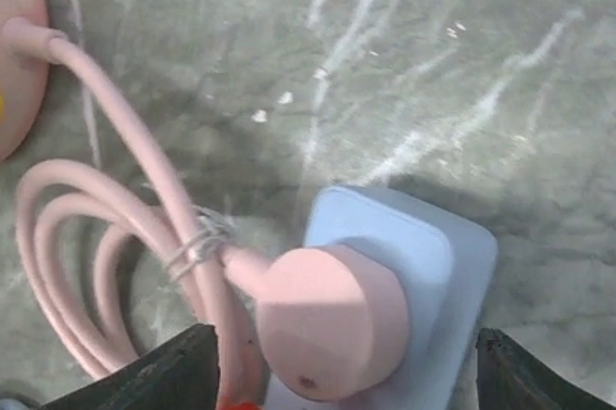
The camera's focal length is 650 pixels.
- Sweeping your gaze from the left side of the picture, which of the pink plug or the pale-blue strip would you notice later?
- the pale-blue strip
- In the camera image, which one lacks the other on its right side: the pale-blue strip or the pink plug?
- the pale-blue strip
